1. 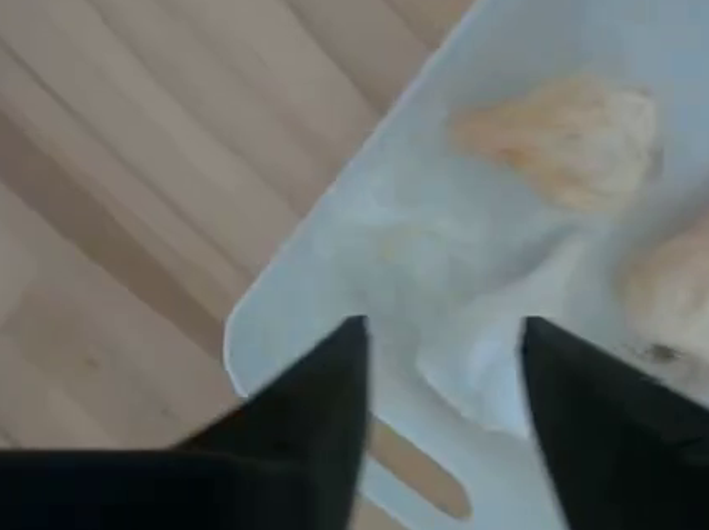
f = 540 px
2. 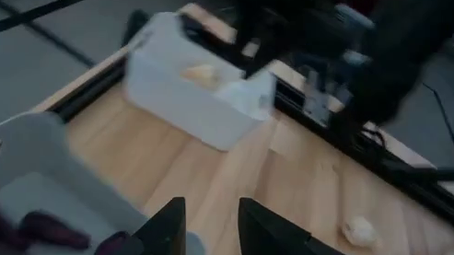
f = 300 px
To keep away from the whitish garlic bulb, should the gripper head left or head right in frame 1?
left

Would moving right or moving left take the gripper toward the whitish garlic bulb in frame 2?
right

